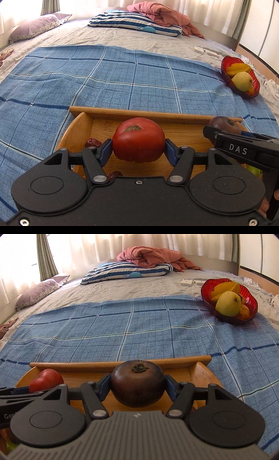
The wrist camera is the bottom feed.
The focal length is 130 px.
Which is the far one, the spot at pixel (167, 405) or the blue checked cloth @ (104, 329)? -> The blue checked cloth @ (104, 329).
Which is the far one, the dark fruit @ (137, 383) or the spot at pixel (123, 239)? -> The spot at pixel (123, 239).
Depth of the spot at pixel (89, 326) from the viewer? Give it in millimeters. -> About 340 millimeters.
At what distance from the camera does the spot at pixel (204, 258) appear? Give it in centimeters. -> About 106.7 centimeters.
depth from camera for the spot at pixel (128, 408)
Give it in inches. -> About 6.2 inches.
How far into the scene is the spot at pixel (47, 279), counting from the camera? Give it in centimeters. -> About 107.3 centimeters.
